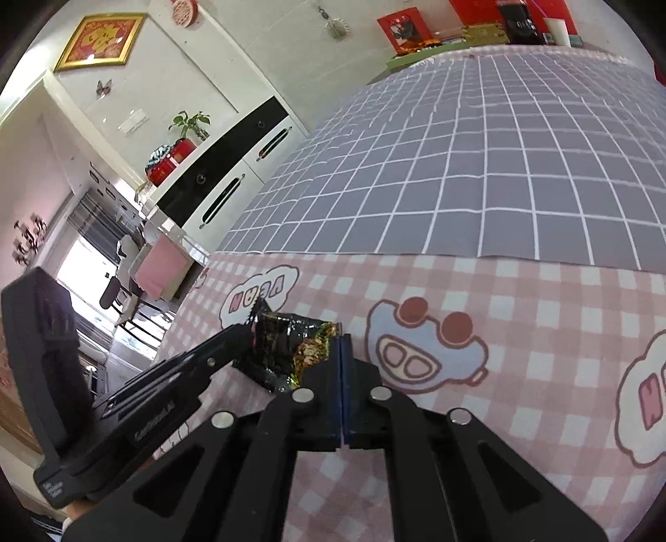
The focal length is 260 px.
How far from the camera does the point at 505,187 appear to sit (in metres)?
0.135

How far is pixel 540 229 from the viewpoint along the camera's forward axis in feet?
0.348

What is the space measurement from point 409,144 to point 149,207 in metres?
0.980

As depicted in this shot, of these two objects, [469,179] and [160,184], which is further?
[160,184]

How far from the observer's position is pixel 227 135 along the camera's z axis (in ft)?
3.155

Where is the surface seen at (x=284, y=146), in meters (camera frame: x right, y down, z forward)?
(-0.265, -0.695, 1.206)

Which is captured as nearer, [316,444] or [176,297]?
[316,444]

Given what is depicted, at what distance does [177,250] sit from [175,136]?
163.2 cm

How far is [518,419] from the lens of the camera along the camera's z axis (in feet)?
0.228

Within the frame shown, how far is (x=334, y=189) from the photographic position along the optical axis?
0.249 m

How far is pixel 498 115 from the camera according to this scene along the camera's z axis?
184 mm

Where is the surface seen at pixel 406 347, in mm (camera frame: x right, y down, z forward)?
(35, 33, 117)

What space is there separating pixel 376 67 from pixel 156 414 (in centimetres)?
126.3

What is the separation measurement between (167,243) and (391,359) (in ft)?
9.130

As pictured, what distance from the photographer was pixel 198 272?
250.4 centimetres

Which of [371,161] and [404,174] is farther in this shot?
[371,161]

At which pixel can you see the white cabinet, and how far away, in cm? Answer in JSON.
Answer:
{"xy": [233, 184], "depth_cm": 102.1}

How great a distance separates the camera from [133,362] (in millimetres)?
2422
